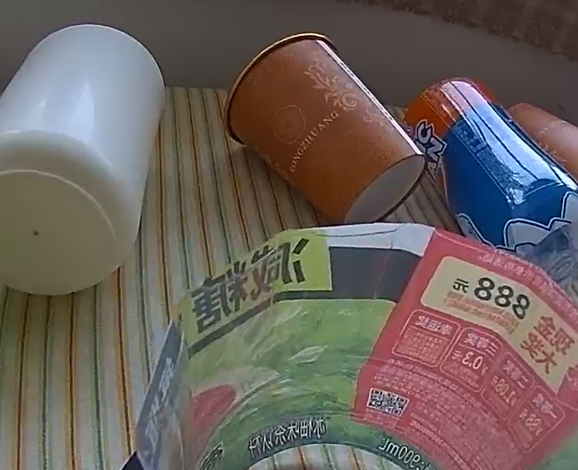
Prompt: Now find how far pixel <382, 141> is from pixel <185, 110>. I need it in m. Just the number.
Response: 0.139

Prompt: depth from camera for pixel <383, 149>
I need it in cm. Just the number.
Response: 21.7

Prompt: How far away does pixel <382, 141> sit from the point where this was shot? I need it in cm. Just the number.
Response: 21.9

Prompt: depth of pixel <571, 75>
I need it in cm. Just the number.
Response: 44.6

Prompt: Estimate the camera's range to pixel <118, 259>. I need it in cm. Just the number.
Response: 17.5

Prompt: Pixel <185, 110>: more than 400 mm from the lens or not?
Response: No

